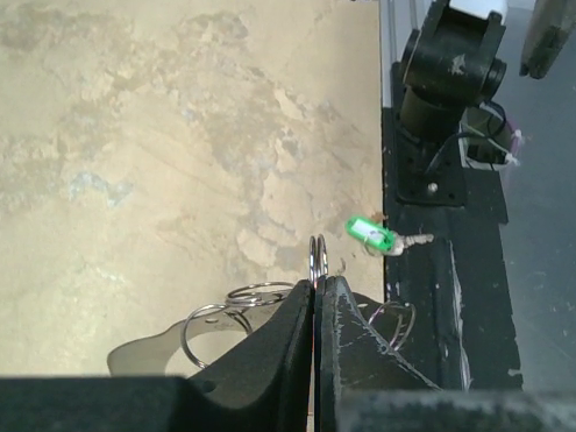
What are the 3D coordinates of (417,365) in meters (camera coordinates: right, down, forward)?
(0.106, 0.122, 0.401)

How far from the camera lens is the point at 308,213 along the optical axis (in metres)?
0.476

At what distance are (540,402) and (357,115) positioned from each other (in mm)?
533

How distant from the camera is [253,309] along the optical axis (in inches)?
16.64

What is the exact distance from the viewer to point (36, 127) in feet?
1.696

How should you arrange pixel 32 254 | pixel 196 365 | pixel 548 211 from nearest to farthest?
pixel 196 365
pixel 32 254
pixel 548 211

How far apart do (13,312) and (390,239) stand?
31.4 centimetres

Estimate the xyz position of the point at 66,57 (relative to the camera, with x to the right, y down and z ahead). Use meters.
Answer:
(-0.239, -0.173, 0.571)

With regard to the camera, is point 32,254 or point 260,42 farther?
point 260,42

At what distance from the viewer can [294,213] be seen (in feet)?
1.560

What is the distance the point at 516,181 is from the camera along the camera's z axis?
50.1 cm

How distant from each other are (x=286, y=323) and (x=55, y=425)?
0.075m

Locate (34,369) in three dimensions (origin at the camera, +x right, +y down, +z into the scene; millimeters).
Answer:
(-185, 113, 395)

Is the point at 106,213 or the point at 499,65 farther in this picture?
the point at 106,213

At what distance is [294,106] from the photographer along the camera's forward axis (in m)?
0.549

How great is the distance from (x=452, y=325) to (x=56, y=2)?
57.7 centimetres

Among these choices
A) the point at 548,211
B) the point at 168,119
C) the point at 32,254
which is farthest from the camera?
the point at 168,119

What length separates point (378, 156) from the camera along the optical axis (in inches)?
20.39

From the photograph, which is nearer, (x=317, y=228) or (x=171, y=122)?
(x=317, y=228)

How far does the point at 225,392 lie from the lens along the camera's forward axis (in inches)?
2.80

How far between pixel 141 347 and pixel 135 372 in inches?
0.71

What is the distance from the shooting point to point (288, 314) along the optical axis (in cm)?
11.2

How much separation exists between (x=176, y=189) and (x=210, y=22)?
0.248 metres
